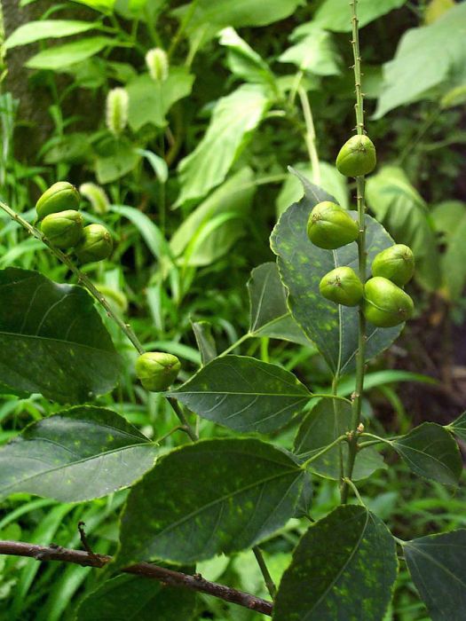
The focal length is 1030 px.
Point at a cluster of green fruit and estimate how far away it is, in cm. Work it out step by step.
Pixel: (346, 231)
Endpoints: (343, 146), (382, 326)
Apparent size = sqrt((382 - 343)^2 + (326 - 146)^2) = 184 px
Actual size ≈ 4.9 cm
Distance from the camera = focal length * actual size / apparent size = 1030 * 4.9 / 184 = 27.4 cm
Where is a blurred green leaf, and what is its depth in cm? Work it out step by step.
Pixel: (209, 501)
Endpoints: (122, 535), (299, 467)
Apparent size = sqrt((299 - 122)^2 + (535 - 467)^2) = 190 px
Actual size ≈ 4.7 cm
Distance from the camera = focal length * actual size / apparent size = 1030 * 4.7 / 190 = 25.5 cm
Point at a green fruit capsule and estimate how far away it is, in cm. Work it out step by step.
Pixel: (386, 302)
Endpoints: (366, 284), (406, 320)
Apparent size = sqrt((406 - 366)^2 + (320 - 284)^2) = 54 px
Actual size ≈ 1.4 cm
Distance from the camera = focal length * actual size / apparent size = 1030 * 1.4 / 54 = 26.7 cm
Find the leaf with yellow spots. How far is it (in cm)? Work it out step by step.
Pixel: (340, 570)
Endpoints: (273, 620), (385, 526)
Apparent size = sqrt((385 - 273)^2 + (620 - 526)^2) = 146 px
Actual size ≈ 3.7 cm
Distance from the camera = focal length * actual size / apparent size = 1030 * 3.7 / 146 = 26.1 cm
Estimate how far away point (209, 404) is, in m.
0.290
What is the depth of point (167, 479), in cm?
25.1
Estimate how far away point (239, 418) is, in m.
0.296
